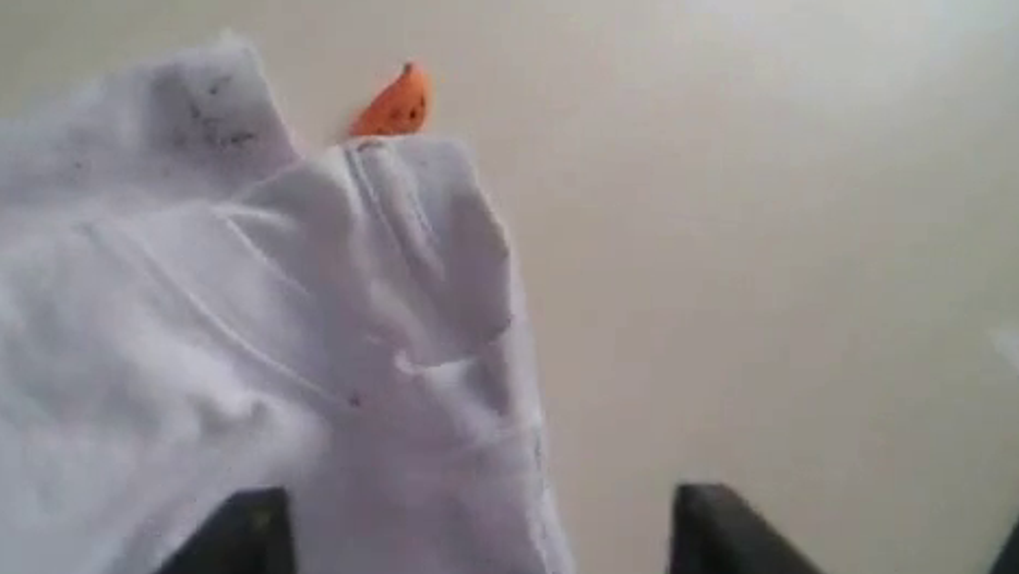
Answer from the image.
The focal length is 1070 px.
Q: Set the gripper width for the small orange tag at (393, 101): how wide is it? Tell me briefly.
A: Best guess: 1.5 cm.
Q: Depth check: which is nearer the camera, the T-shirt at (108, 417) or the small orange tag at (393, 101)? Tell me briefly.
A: Going with the T-shirt.
